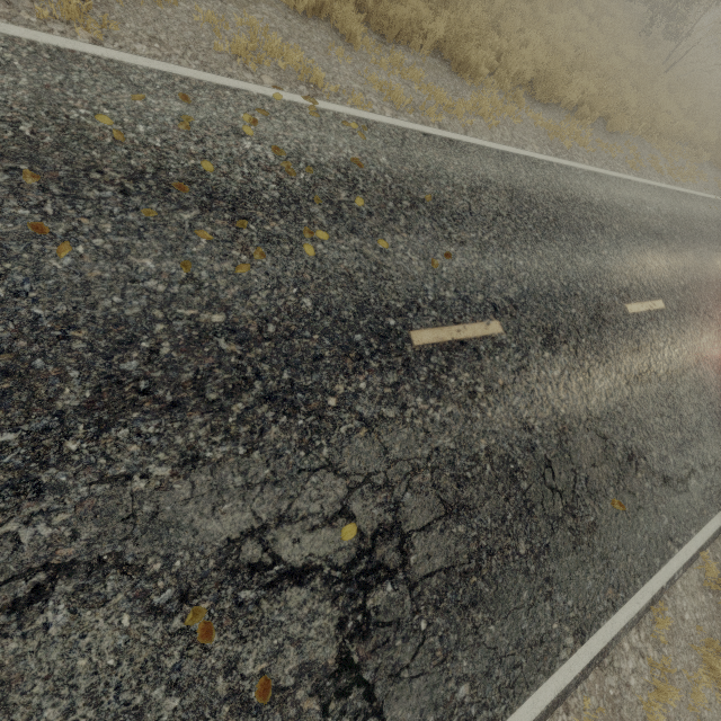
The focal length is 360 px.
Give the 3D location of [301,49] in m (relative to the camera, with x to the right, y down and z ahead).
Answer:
(-0.91, -4.77, 5.52)

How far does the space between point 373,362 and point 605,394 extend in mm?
3874

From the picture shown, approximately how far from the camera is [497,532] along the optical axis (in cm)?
370

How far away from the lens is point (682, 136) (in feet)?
43.3

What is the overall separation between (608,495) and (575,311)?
2.75 meters

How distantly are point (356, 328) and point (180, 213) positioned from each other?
78.1 inches

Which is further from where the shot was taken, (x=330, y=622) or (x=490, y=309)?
(x=490, y=309)

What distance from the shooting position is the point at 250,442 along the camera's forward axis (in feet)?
9.57

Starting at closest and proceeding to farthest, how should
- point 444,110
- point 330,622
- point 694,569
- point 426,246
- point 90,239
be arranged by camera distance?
point 330,622, point 90,239, point 426,246, point 694,569, point 444,110

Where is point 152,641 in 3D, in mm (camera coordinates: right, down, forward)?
(-1309, 1770, 2270)

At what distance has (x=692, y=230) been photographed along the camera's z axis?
9.90 metres

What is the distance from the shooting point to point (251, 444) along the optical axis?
2.92 m

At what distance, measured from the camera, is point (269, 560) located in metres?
2.70

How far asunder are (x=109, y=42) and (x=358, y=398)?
15.7ft

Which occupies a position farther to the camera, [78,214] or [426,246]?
[426,246]

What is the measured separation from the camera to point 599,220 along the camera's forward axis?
7480 millimetres

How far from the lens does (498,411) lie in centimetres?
425

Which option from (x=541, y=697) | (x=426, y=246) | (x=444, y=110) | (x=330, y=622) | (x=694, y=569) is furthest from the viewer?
(x=444, y=110)

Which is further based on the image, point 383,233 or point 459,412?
point 383,233

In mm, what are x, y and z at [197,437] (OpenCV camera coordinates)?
(-1246, 591, 2760)

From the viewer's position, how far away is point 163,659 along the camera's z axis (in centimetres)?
227

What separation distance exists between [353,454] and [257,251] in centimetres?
217

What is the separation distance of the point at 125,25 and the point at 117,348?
13.8ft
